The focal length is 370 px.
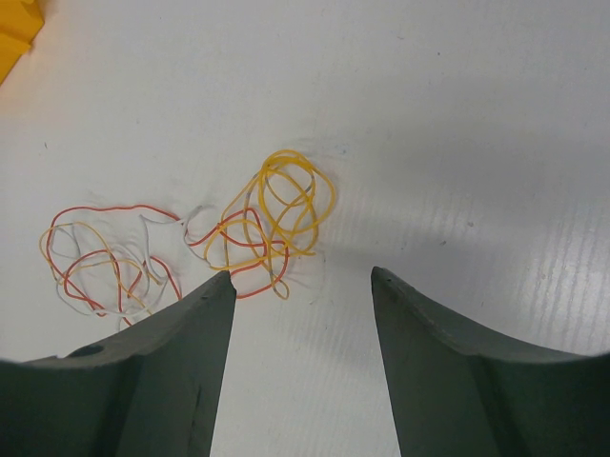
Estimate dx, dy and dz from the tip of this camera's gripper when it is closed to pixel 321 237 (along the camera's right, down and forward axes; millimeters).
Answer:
(11, -15, 78)

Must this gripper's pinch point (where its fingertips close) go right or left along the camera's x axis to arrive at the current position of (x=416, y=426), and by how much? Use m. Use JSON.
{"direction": "right", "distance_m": 0.029}

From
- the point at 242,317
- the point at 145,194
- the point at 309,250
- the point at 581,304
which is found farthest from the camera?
the point at 145,194

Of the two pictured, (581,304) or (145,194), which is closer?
(581,304)

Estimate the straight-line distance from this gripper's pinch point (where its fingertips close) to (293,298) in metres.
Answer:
0.09

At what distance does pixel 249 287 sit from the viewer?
252 mm

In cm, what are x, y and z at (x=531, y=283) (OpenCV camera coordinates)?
(10.8, 2.4, 17.6)

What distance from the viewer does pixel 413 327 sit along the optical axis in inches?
3.72

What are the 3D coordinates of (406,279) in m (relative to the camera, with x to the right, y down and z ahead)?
(0.055, 0.025, 0.204)

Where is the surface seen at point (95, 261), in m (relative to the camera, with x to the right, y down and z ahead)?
(-0.187, 0.025, 0.327)

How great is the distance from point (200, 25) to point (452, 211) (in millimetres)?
224

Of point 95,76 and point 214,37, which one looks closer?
point 214,37

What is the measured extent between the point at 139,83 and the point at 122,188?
0.289 ft

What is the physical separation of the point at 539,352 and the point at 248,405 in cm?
22.3

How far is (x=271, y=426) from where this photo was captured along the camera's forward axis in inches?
9.60

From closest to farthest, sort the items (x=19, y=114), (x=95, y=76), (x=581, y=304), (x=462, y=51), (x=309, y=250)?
(x=581, y=304)
(x=462, y=51)
(x=309, y=250)
(x=95, y=76)
(x=19, y=114)

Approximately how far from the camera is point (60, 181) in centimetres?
35.2

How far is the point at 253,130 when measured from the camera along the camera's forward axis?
0.25 metres

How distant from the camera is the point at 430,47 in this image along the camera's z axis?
198 millimetres

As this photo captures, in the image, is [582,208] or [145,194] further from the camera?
[145,194]

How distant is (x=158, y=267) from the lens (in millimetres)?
291

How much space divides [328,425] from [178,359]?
17.2 cm

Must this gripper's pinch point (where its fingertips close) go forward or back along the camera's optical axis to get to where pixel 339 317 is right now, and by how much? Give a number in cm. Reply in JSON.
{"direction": "forward", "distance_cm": 7.2}

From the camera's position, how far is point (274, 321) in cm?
24.2

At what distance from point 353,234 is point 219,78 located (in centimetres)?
14.9

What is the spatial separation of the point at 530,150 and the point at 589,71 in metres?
0.04

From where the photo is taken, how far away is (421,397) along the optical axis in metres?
0.09
